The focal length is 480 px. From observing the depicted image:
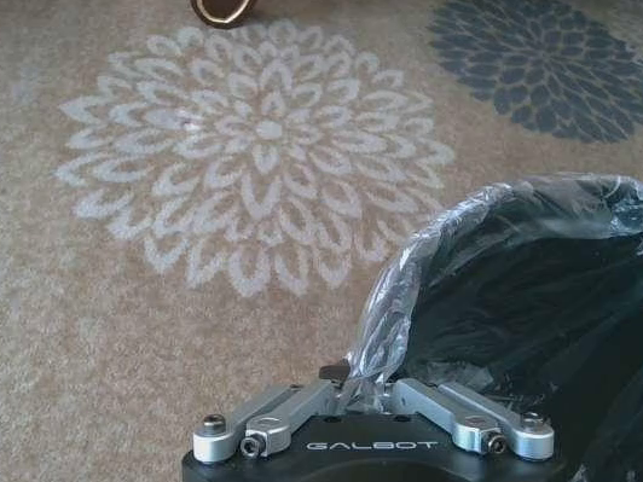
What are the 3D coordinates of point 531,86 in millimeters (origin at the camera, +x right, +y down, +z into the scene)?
(308, -227, 701)

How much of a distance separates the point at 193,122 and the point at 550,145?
460mm

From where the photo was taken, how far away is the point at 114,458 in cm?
35.5

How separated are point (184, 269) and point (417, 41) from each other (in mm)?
502

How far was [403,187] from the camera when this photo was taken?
553mm

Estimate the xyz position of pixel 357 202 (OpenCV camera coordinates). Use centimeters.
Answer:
(4.0, -4.2, 53.1)

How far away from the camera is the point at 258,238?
48.6 centimetres

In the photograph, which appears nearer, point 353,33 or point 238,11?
point 238,11

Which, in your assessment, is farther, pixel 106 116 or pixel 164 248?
pixel 106 116

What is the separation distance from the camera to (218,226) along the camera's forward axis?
1.595 ft

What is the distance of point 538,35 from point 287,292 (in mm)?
637

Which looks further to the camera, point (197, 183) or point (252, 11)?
point (252, 11)

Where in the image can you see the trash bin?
(548, 320)

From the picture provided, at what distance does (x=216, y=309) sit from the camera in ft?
1.429

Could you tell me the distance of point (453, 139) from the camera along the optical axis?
24.13 inches

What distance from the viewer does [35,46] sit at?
59.5cm

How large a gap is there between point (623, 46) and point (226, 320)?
2.662ft

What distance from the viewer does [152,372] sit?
39.6 cm
